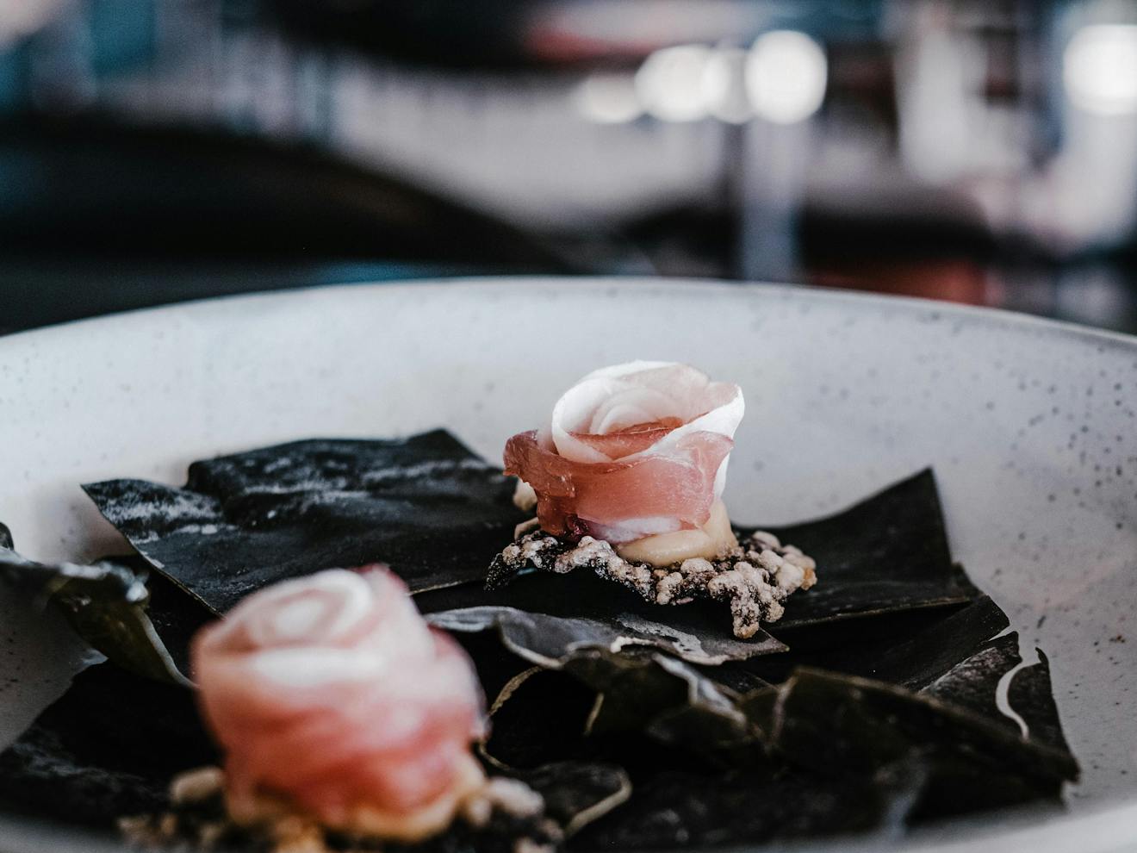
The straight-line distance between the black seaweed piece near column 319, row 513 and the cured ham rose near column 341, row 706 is 123 mm.
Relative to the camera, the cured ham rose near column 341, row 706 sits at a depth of 231 mm.
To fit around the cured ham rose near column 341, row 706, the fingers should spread 35 mm.
